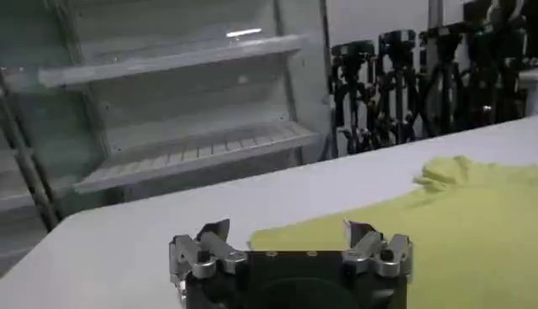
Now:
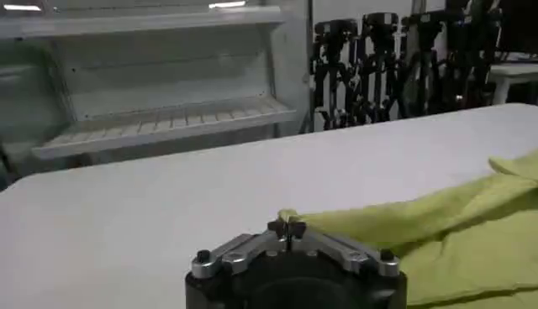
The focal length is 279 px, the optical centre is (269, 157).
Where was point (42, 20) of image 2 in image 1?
[81, 67]
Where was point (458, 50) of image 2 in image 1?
[481, 60]
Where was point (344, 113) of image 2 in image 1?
[366, 132]
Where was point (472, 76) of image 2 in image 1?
[499, 84]
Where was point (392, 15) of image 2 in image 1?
[409, 32]
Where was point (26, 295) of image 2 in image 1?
out of view
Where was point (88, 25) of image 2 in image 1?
[121, 68]
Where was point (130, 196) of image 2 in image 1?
[165, 231]
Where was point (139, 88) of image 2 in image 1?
[167, 120]
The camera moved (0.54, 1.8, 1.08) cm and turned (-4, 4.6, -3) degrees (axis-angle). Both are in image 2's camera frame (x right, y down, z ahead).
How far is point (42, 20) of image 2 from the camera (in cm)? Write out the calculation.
Match in image 1: (81, 67)
Lens distortion: small
Corrected for the turn = (81, 67) rotated by (4, -4.6, 3) degrees = (47, 27)
Disparity in y = 27 − 20 = 7 px, too small to triangulate
Depth ≈ 79.5 cm
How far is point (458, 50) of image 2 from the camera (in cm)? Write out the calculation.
Match in image 1: (481, 60)
Lens distortion: small
Corrected for the turn = (481, 60) rotated by (4, -4.6, 3) degrees = (457, 54)
Disparity in y = 54 − 50 = 4 px, too small to triangulate
Depth ≈ 126.8 cm
